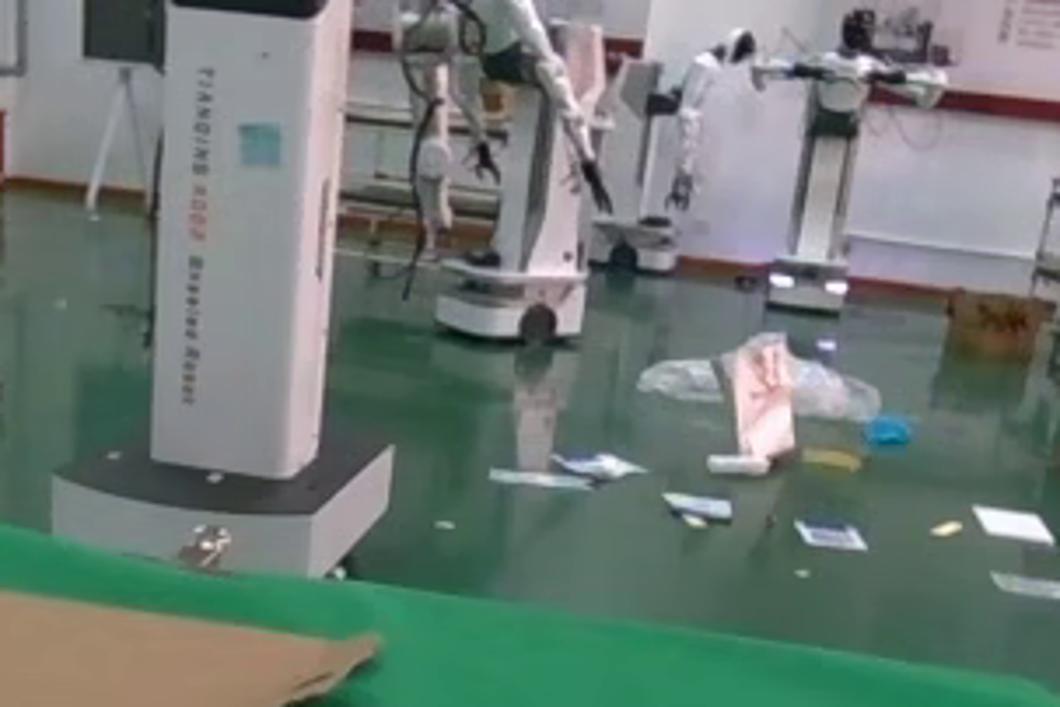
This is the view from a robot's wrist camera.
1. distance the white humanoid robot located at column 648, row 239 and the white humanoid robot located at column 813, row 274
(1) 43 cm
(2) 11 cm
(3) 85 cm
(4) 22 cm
3
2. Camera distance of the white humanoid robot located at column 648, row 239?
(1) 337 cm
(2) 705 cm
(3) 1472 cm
2
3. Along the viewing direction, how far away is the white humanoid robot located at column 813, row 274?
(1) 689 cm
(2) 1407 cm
1
